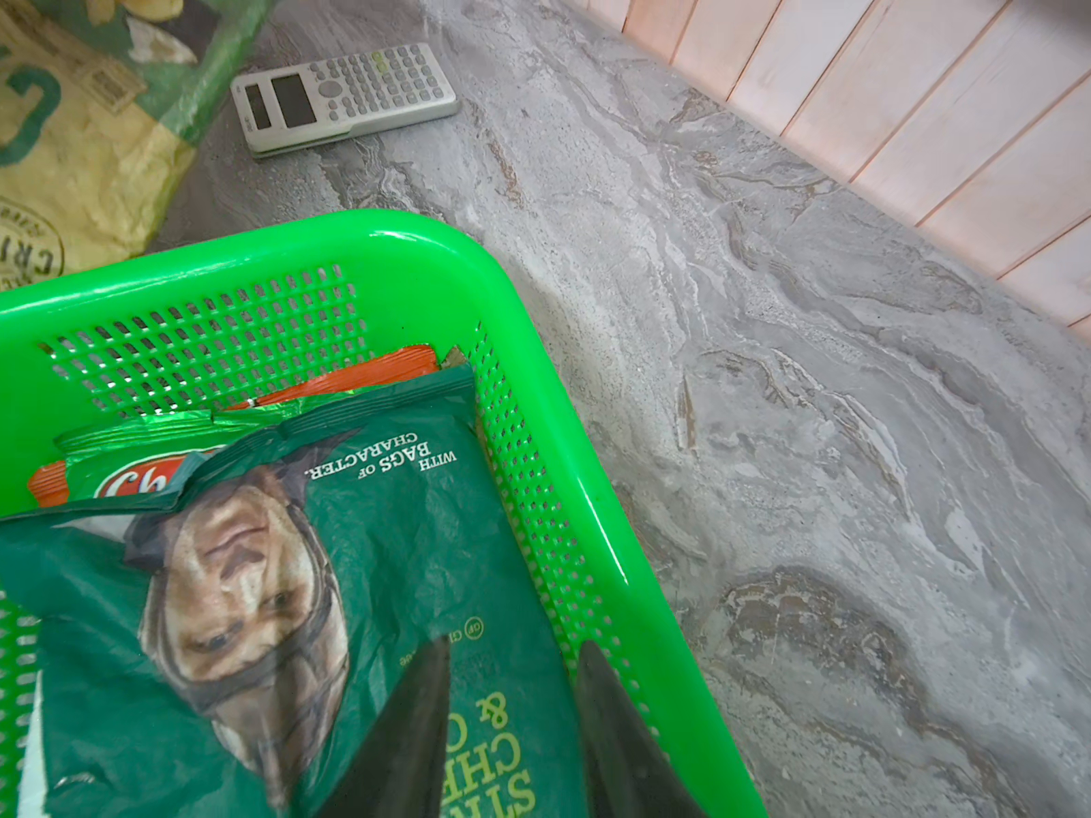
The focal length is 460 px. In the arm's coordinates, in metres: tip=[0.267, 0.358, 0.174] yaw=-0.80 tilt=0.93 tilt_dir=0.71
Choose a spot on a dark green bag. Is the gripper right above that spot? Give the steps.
Dark green bag: at (241, 603)
Where the gripper would land: (493, 657)
Error right in the image ≈ -0.096 m
Error up in the image ≈ 0.016 m
Image right, in the arm's axes = (cos(yaw), sin(yaw)) = (cos(-0.80), sin(-0.80)) = (0.697, -0.717)
Image up, in the arm's axes = (-sin(yaw), cos(yaw)) = (0.717, 0.697)
Move = error right * image right + error up * image up = -0.096 * (0.697, -0.717) + 0.016 * (0.717, 0.697) = (-0.055, 0.080) m
Goal = tip + move = (0.267, 0.358) + (-0.055, 0.080) = (0.212, 0.438) m
Length of the move = sqrt((-0.055)^2 + 0.080^2) = 0.097 m
Lined up (within 0.02 m)? 0.097 >= 0.02, so no
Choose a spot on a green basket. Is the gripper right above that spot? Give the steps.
Green basket: at (204, 325)
Where the gripper would land: (493, 657)
Error right in the image ≈ -0.139 m
Error up in the image ≈ 0.127 m
Image right, in the arm's axes = (cos(yaw), sin(yaw)) = (cos(-0.80), sin(-0.80)) = (0.697, -0.717)
Image up, in the arm's axes = (-sin(yaw), cos(yaw)) = (0.717, 0.697)
Move = error right * image right + error up * image up = -0.139 * (0.697, -0.717) + 0.127 * (0.717, 0.697) = (-0.006, 0.188) m
Goal = tip + move = (0.267, 0.358) + (-0.006, 0.188) = (0.261, 0.546) m
Length of the move = sqrt((-0.006)^2 + 0.188^2) = 0.188 m
Lined up (within 0.02 m)? 0.188 >= 0.02, so no
